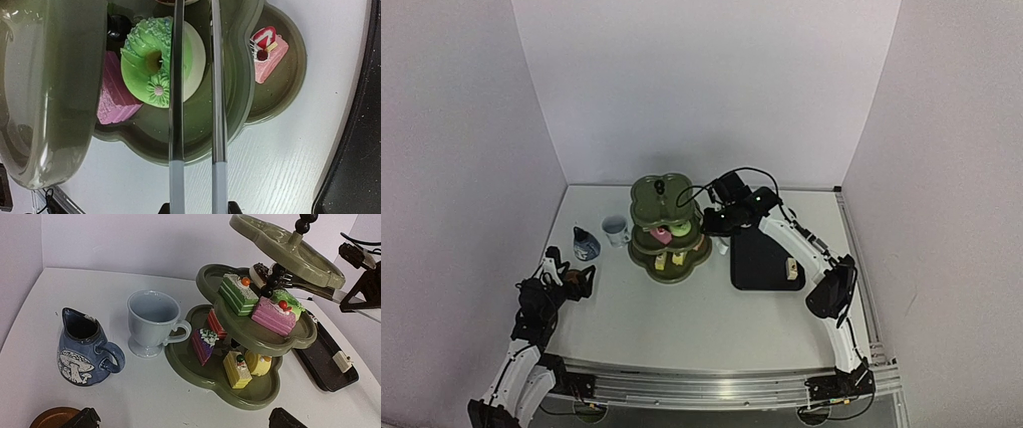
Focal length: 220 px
forward fingertip travel left to the green doughnut near [151, 53] - 9 cm
left or right from the fingertips to the green doughnut near [151, 53] - Left
Image up/down needed from the tool axis for the green doughnut near [151, 53] - Up
